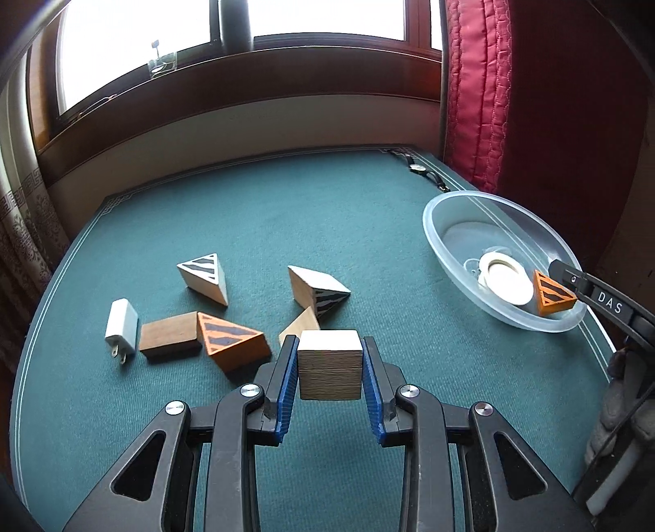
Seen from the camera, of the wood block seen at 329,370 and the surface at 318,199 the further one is the surface at 318,199.
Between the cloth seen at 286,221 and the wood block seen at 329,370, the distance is 9.1in.
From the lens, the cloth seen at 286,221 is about 12.0in away.
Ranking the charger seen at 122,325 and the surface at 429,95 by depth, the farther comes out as the surface at 429,95.
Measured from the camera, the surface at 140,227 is 12.4in away.
